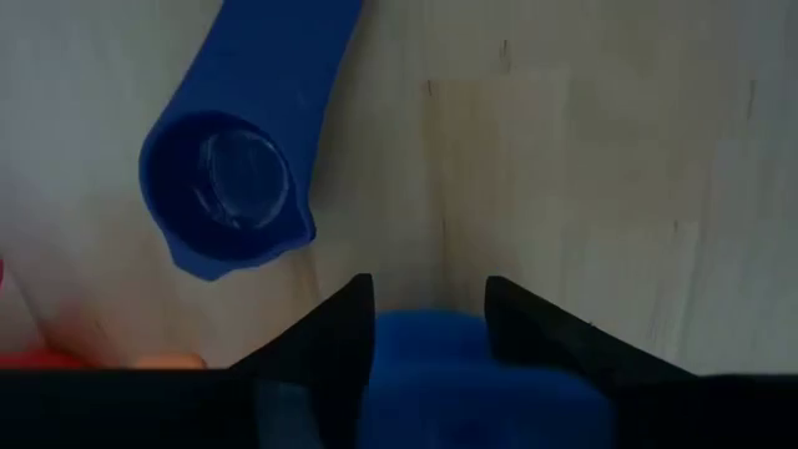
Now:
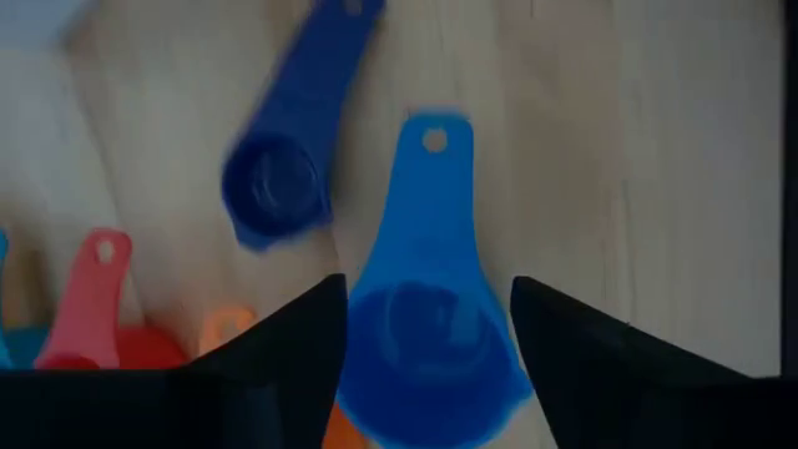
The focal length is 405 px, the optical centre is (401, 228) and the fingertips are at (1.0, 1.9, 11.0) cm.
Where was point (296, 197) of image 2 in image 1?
[259, 201]
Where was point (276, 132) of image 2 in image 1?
[215, 110]
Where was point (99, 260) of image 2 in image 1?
out of view
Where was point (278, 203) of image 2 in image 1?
[233, 210]
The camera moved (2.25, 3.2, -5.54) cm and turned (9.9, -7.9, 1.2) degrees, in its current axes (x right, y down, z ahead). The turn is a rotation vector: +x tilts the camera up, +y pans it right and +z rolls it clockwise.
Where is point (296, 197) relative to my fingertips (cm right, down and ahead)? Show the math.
Match in image 1: (259, 201)
Lens distortion: small
With the camera's turn undone = (259, 201) rotated by (-9.9, 7.9, -1.2) degrees = (319, 273)
Disparity in y = 273 − 197 = 76 px
Pixels from centre = 273 − 228 = 45 px
Depth = (focal length × move down − pixels from centre × move ahead) ÷ disparity = (405 × 3.2 − 45 × (-5.54)) ÷ 76 = (1296 − (-249.3)) ÷ 76 = 1545.3 ÷ 76 = 20.3 cm
Right of the camera = (x − centre x) × depth ÷ focal length = (296 − 401) × 20.3 ÷ 405 = -5.3 cm
Down from the camera = (y − centre y) × depth ÷ focal length = (197 − 228) × 20.3 ÷ 405 = -1.6 cm
Offset = (right, down, depth) − fingertips = (-5.3, -1.6, 20.3) − (1.0, 1.9, 11.0) = (-6.3, -3.5, 9.3) cm
Would the fingertips close on that exact spot? no
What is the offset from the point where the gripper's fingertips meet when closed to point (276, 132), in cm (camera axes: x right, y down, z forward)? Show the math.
Match in image 1: (215, 110)
Lens distortion: small
With the camera's turn undone = (215, 110) rotated by (-9.9, 7.9, -1.2) degrees = (282, 190)
Disparity in y = 190 − 132 = 58 px
Pixels from centre = 190 − 228 = -38 px
Depth = (focal length × move down − pixels from centre × move ahead) ÷ disparity = (405 × 3.2 − (-38) × (-5.54)) ÷ 58 = (1296 − 210.52) ÷ 58 = 1085.48 ÷ 58 = 18.7 cm
Right of the camera = (x − centre x) × depth ÷ focal length = (276 − 401) × 18.7 ÷ 405 = -5.8 cm
Down from the camera = (y − centre y) × depth ÷ focal length = (132 − 228) × 18.7 ÷ 405 = -4.4 cm
Offset = (right, down, depth) − fingertips = (-5.8, -4.4, 18.7) − (1.0, 1.9, 11.0) = (-6.8, -6.3, 7.7) cm
Would the fingertips close on that exact spot? no
